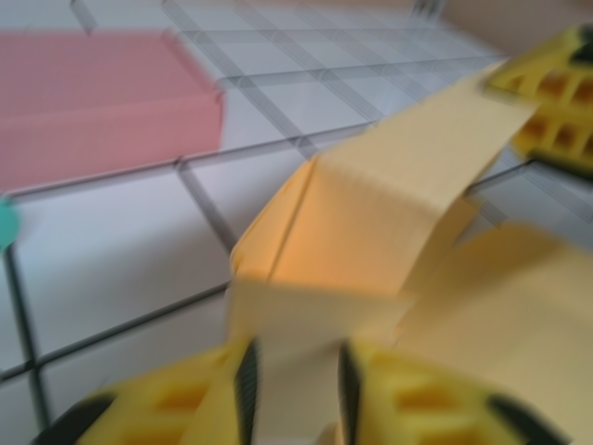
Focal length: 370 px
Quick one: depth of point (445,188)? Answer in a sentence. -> The z-distance from the camera to point (445,188) is 10 cm.
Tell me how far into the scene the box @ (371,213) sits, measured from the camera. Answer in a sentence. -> The distance between the lens and the box @ (371,213) is 10 cm.
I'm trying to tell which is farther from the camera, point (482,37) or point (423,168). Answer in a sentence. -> Between point (423,168) and point (482,37), the one that lies farther from the camera is point (482,37).
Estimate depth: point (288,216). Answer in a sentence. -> The scene depth at point (288,216) is 11 cm.
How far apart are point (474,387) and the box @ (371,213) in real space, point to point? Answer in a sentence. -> distance from point (474,387) to the box @ (371,213) is roughly 5 cm
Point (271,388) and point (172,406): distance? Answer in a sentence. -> The 3D distance between point (271,388) and point (172,406) comes to 4 cm.
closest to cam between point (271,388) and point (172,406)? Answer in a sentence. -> Comparing point (271,388) with point (172,406), the nearer to the camera is point (172,406).
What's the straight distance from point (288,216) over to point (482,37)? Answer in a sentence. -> The Euclidean distance from point (288,216) to point (482,37) measures 74 cm.
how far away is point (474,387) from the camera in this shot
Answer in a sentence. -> Judging by eye, point (474,387) is 7 cm from the camera.
